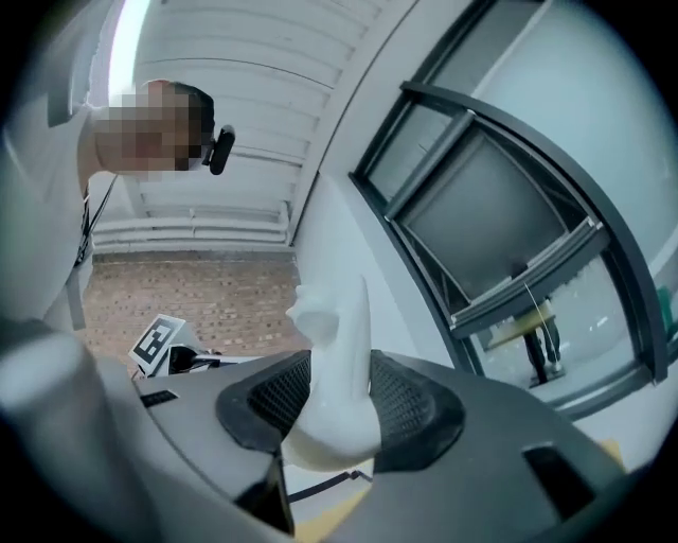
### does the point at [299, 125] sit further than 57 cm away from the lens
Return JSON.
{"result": true}

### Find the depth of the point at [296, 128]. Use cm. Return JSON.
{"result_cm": 118.8}

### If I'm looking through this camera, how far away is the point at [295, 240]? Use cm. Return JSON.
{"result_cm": 212.2}

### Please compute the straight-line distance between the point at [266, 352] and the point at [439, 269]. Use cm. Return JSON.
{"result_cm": 156.4}

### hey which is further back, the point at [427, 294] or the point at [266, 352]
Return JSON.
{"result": "point at [266, 352]"}

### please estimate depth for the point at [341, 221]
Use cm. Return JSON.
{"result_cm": 110.1}

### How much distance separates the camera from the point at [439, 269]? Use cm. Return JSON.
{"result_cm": 97.2}

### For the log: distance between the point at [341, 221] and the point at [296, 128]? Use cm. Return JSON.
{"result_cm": 107.1}

